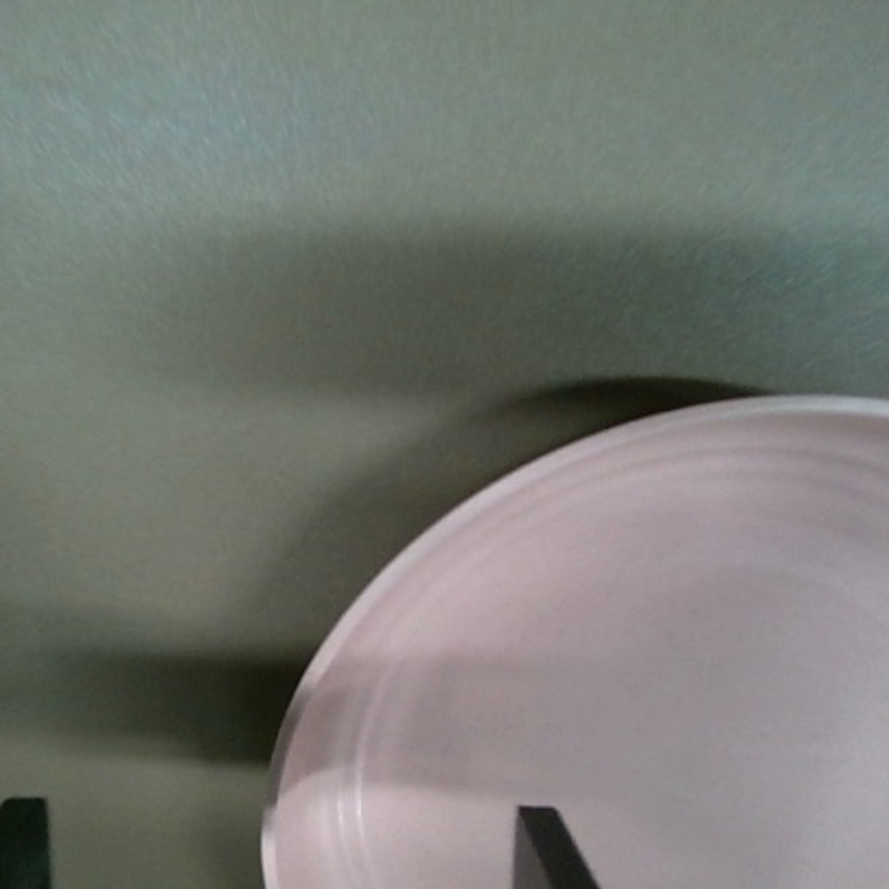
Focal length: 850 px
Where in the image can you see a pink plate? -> (723, 701)
